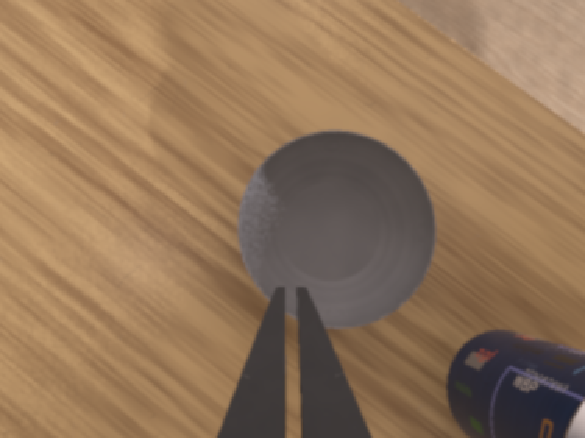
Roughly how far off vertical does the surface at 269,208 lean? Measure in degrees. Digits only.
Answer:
49
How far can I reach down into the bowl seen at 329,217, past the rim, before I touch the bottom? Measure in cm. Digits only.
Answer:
3.1
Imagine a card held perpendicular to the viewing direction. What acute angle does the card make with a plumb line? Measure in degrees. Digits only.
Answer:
83
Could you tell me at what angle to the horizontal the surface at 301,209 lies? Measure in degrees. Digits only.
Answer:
0
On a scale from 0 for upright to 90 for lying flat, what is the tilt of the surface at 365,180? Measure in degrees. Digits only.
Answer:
51
